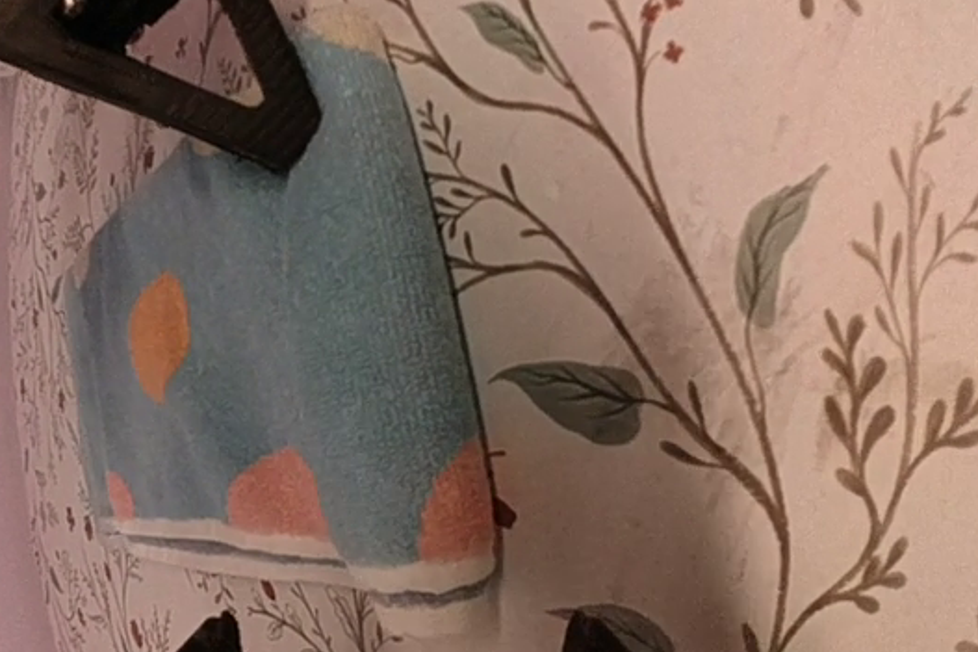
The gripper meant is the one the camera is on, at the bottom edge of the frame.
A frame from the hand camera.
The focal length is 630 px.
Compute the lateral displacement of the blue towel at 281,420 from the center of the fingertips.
left 3.0 cm
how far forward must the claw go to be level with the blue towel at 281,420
about 6.4 cm
